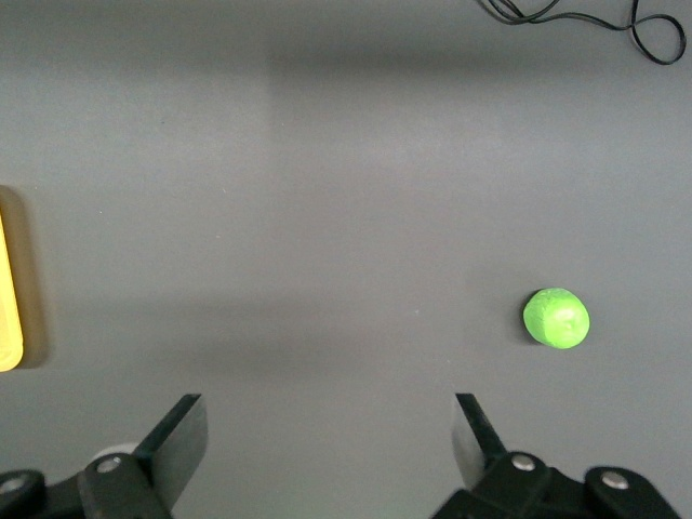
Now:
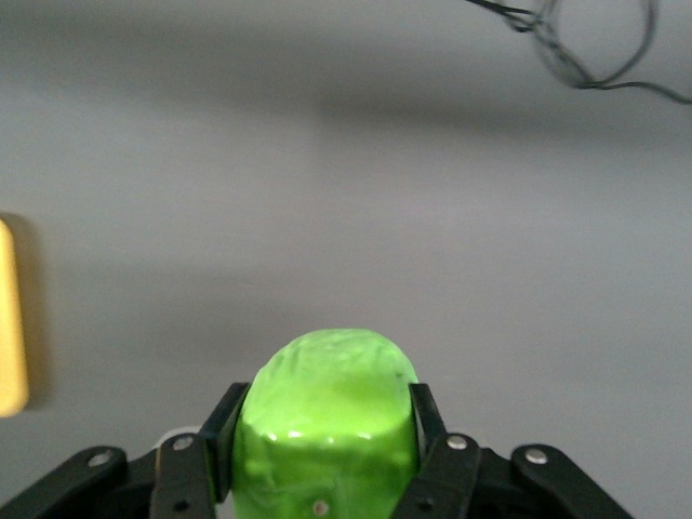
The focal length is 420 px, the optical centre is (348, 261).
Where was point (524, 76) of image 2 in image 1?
[460, 17]
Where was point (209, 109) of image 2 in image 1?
[170, 73]
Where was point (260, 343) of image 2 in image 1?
[234, 290]
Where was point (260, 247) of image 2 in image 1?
[227, 198]
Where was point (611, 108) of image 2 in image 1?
[546, 41]
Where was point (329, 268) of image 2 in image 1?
[292, 214]
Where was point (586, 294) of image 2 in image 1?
[539, 223]
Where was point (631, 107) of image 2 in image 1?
[566, 38]
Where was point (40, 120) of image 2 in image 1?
[19, 96]
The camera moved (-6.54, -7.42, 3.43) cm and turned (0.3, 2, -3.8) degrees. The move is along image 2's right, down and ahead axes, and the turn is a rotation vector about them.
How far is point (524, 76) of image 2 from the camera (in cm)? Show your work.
Match in image 1: (460, 17)
Lens distortion: small
Without the rotation = (460, 17) rotated by (-0.3, -2, 3.8) degrees = (460, 30)
Disparity in x = 460 − 524 = -64 px
Pixels from centre = 460 − 348 = 112 px
Depth = (focal length × move right − pixels from centre × move ahead) / disparity = (420 × (-6.54) − 112 × 3.43) / (-64) = (-2746.8 − 384.16) / (-64) = -3130.96 / (-64) = 48.9 cm
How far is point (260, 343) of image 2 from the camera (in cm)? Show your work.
Match in image 1: (234, 290)
Lens distortion: small
Without the rotation = (234, 290) rotated by (-0.3, -2, 3.8) degrees = (216, 284)
Disparity in y = 284 − 343 = -59 px
Pixels from centre = 284 − 261 = 23 px
Depth = (focal length × move down − pixels from centre × move ahead) / disparity = (420 × (-7.42) − 23 × 3.43) / (-59) = (-3116.4 − 78.89) / (-59) = -3195.29 / (-59) = 54.2 cm
